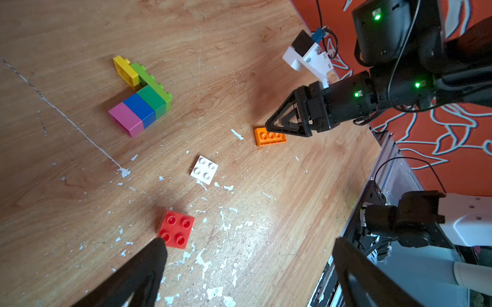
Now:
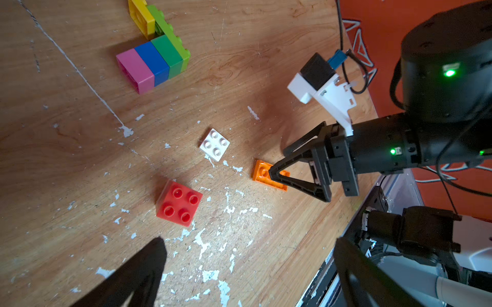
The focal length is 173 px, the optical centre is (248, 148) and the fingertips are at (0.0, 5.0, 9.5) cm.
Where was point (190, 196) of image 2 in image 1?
[183, 221]
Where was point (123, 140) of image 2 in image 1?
[122, 180]
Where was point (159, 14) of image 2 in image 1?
[140, 68]
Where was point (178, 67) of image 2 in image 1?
[163, 109]
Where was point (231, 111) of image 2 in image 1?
[216, 136]
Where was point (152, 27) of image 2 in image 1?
[137, 80]
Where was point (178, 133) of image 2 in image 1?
[170, 165]
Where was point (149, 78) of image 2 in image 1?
[138, 124]
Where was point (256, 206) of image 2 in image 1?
[251, 220]
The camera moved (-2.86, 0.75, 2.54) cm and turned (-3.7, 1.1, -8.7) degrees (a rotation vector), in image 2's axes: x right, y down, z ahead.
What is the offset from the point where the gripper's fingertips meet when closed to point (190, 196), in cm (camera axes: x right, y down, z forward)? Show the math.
Same point in image 1: (183, 221)
Lens distortion: small
Corrected for the turn = (183, 221) rotated by (3.7, -1.1, 8.7) degrees = (171, 198)
Shift in x = 171 - 190 = -19 px
Pixels from centre = 171 - 248 = -77 px
Depth = (focal length * move right - pixels from centre * move ahead) / shift = (173 * (-2.86) - (-77) * 2.54) / (-19) = (-494.78 - (-195.58)) / (-19) = -299.2 / (-19) = 15.7 cm
Right of the camera ~ -5.3 cm
Down from the camera ~ 4.1 cm
Offset = (right, down, depth) - fingertips = (-5.3, 4.1, 15.7) - (0.0, 5.0, 9.5) = (-5.3, -0.9, 6.2) cm
Is that point where the fingertips would close? no
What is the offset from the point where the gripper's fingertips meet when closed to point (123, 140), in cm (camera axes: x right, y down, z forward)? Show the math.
Same point in image 1: (122, 180)
Lens distortion: small
Corrected for the turn = (122, 180) rotated by (3.7, -1.1, 8.7) degrees = (115, 149)
Shift in y = 149 - 140 = 9 px, too small to triangulate
Depth by eye ~ 19.4 cm
Right of the camera = (x - centre x) * depth / focal length = (123 - 248) * 19.4 / 173 = -14.0 cm
Down from the camera = (y - centre y) * depth / focal length = (140 - 148) * 19.4 / 173 = -0.9 cm
Offset = (right, down, depth) - fingertips = (-14.0, -0.9, 19.4) - (0.0, 5.0, 9.5) = (-14.0, -5.9, 9.9) cm
Is that point where the fingertips would close? no
